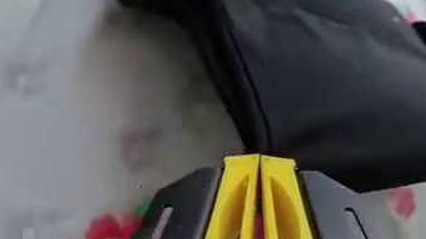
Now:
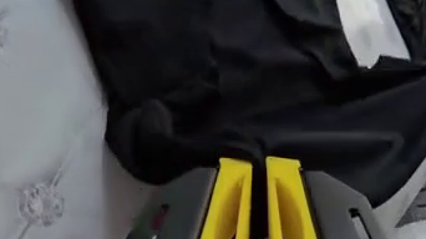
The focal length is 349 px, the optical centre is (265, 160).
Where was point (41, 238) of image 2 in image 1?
[128, 179]
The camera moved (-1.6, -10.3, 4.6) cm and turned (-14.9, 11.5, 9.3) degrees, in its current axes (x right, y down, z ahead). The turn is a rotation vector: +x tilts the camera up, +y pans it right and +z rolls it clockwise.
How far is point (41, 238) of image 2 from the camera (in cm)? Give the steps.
In image 1: (128, 179)
Lens distortion: too large to triangulate
Estimated depth ≈ 25.6 cm
